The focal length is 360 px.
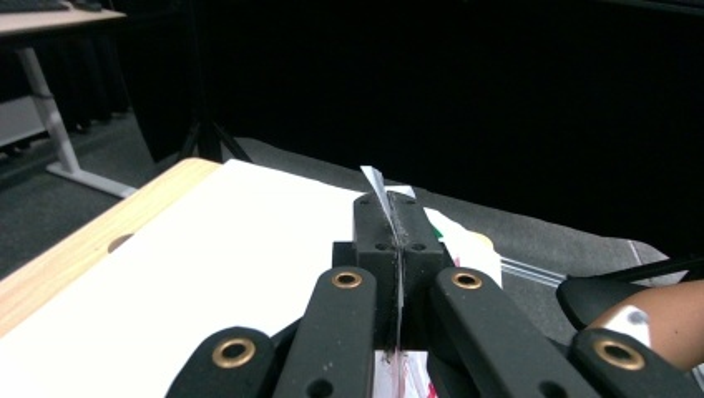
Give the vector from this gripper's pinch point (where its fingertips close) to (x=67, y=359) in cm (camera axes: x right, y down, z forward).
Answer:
(-29.2, 15.1, 24.1)

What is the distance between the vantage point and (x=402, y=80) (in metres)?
1.314

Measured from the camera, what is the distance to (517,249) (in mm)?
1576

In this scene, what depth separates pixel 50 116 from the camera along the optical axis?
1543 mm

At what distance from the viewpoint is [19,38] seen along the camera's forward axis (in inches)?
36.45

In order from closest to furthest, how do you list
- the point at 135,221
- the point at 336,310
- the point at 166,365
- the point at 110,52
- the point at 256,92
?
1. the point at 336,310
2. the point at 166,365
3. the point at 135,221
4. the point at 256,92
5. the point at 110,52

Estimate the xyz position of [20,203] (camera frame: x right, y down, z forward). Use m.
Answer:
(-1.439, 0.018, 1.553)

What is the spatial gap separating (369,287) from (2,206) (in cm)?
209.0

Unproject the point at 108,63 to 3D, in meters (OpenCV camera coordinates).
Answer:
(-1.465, -0.815, 2.150)

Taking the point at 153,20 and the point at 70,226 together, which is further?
the point at 70,226

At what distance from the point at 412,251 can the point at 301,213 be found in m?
0.507

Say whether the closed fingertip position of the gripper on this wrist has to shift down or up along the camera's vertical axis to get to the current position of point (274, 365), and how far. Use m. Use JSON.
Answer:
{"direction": "down", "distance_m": 0.019}

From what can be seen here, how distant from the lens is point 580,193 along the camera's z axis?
135.1 cm

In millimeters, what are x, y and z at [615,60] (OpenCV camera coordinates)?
(791, -418, 1075)

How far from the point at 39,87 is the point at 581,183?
217.7 cm

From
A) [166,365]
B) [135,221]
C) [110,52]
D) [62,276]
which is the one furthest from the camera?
[110,52]

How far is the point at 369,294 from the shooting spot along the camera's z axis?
6.8 cm

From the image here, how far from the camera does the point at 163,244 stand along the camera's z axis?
0.492 metres

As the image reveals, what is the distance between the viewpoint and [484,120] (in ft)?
4.255

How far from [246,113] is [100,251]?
1.240m

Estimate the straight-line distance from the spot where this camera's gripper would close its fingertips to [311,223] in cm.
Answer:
45.8

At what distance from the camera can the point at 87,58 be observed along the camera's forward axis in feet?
6.575

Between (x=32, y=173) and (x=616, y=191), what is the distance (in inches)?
100.00

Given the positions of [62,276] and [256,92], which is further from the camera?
[256,92]

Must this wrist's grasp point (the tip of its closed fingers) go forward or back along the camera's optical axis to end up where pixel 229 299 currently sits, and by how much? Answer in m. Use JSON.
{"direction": "forward", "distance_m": 0.319}

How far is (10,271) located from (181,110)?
2.837 ft

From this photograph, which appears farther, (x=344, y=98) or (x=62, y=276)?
(x=344, y=98)
